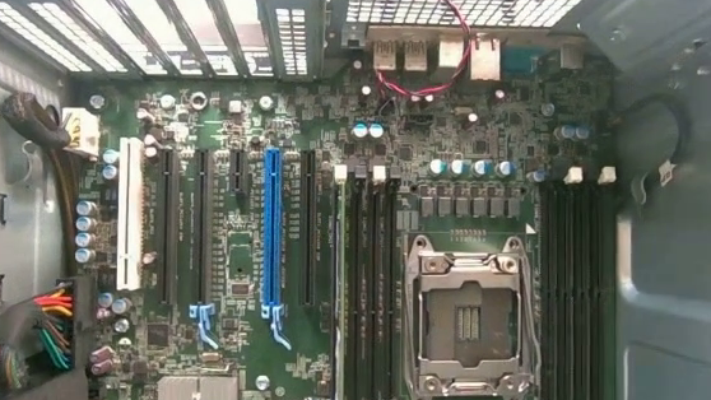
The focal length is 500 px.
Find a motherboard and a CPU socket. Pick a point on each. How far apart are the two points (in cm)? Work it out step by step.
Motherboard: at (345, 242), depth ≈ 29.6 cm
CPU socket: at (470, 343), depth ≈ 29.6 cm
Offset in the image plane ≈ 9.5 cm
Depth offset = 29.6 - 29.6 = 0.0 cm
Straight-line distance = √(offset in the image plane² + depth offset²) = √(9.5² + 0.0²) = 9.5 cm
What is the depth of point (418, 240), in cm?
29.9
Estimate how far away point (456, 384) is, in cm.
29.3
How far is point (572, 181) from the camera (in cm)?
28.7
